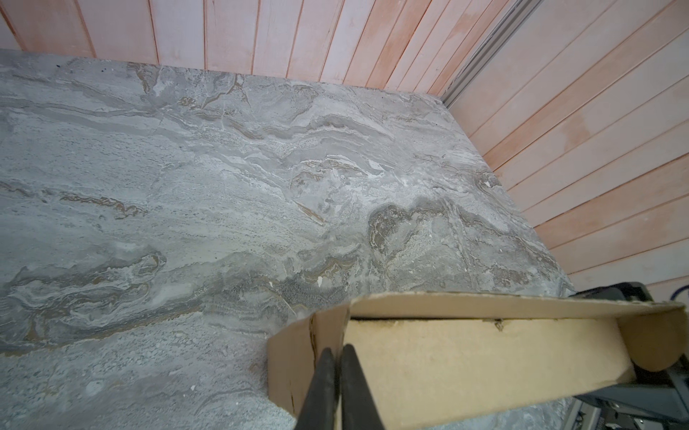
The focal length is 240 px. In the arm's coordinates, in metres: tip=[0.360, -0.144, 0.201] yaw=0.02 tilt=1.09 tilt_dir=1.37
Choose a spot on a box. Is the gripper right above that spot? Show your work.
Box: pixel (460, 356)
Going straight down, the gripper lands at: (295, 372)
Error right in the picture ~ 0.087 m
Error up in the picture ~ 0.006 m
Picture right, in the arm's axes = (cos(yaw), sin(yaw)) = (cos(0.02), sin(0.02)) = (1.000, 0.020)
Picture up, in the arm's axes = (-sin(yaw), cos(yaw)) = (-0.020, 1.000)
Move = error right * picture right + error up * picture up = 0.087 * (1.000, 0.020) + 0.006 * (-0.020, 1.000) = (0.087, 0.008) m
Target = tip + move = (0.360, -0.144) + (0.087, 0.008) = (0.447, -0.136) m
Distance to move = sqrt(0.087**2 + 0.008**2) = 0.087 m
Lined up (within 0.02 m)? 0.087 >= 0.02, so no
